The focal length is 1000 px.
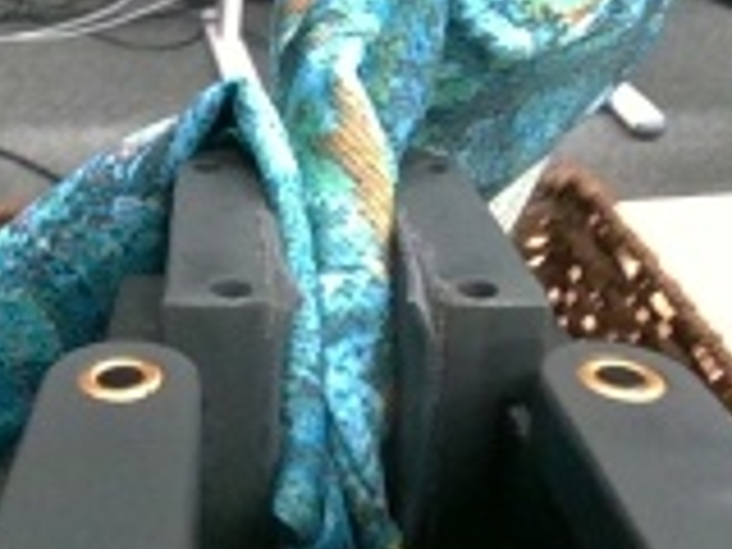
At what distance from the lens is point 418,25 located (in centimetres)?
10.8

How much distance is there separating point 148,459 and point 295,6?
63mm

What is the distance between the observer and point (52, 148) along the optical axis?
1.568 m

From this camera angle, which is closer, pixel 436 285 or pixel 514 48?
pixel 436 285

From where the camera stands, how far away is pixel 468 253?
8.7cm

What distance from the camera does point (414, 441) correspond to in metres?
0.084

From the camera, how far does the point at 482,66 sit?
0.366ft

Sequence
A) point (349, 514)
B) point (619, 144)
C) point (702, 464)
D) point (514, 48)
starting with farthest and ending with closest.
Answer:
point (619, 144) → point (514, 48) → point (349, 514) → point (702, 464)

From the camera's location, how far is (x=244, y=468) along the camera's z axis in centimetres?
8.0

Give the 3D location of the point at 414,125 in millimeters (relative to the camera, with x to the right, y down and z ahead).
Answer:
(5, -16, 109)

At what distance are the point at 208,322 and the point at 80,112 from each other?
168.9 cm

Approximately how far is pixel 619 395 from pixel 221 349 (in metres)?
0.029

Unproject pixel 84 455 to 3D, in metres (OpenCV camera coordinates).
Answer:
(-0.018, 0.011, 0.062)

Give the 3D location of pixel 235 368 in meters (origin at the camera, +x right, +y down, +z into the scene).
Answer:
(-0.010, 0.007, 0.078)

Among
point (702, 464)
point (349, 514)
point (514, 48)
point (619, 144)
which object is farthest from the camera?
point (619, 144)

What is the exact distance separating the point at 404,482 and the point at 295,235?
0.077ft

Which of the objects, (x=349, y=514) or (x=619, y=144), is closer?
(x=349, y=514)

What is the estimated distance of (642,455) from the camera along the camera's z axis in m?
0.068

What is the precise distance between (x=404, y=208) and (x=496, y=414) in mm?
23

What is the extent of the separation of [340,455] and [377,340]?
1.0 cm

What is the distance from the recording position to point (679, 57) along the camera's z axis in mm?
2188

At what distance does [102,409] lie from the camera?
0.067 meters
